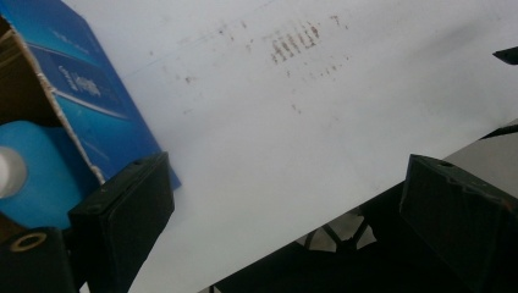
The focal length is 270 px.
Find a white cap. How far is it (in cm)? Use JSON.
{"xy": [14, 169], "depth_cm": 15.9}
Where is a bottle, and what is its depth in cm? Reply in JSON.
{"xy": [48, 178], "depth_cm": 17.4}
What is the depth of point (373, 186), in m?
0.368
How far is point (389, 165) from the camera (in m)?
0.368
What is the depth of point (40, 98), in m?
0.267
